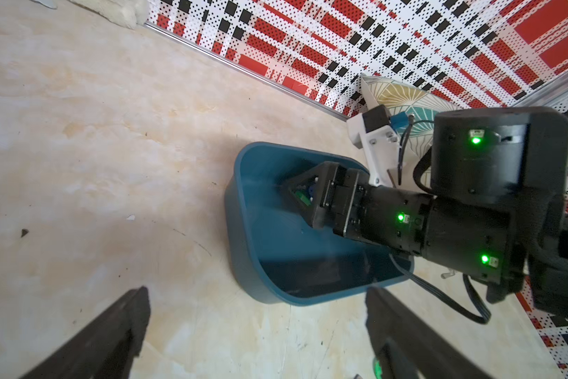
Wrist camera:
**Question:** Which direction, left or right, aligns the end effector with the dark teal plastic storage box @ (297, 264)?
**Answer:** right

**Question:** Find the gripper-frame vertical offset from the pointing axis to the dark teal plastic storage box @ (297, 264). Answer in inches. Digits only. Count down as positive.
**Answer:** 5.6

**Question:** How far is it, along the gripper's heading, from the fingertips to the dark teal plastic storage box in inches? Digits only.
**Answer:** 5.7

